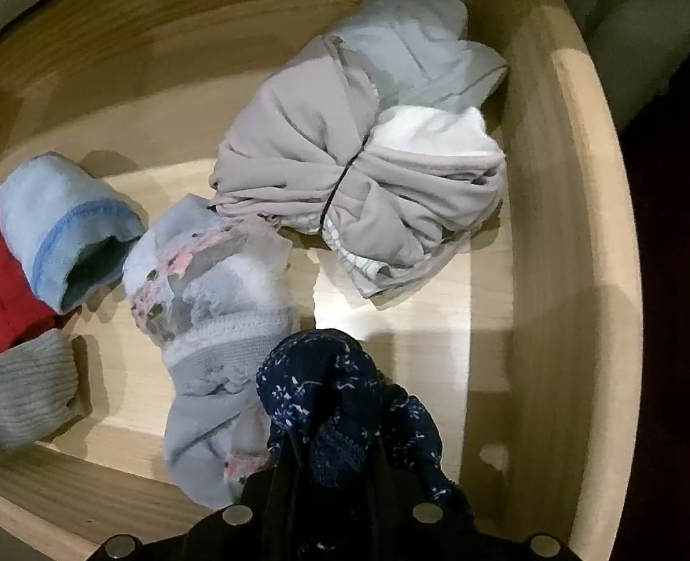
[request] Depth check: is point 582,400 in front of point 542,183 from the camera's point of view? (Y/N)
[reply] Y
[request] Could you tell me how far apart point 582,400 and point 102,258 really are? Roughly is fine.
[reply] about 8 in
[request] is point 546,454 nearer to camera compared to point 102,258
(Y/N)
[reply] Y
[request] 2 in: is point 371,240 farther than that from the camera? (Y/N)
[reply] Y
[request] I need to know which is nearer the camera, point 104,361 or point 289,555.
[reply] point 289,555
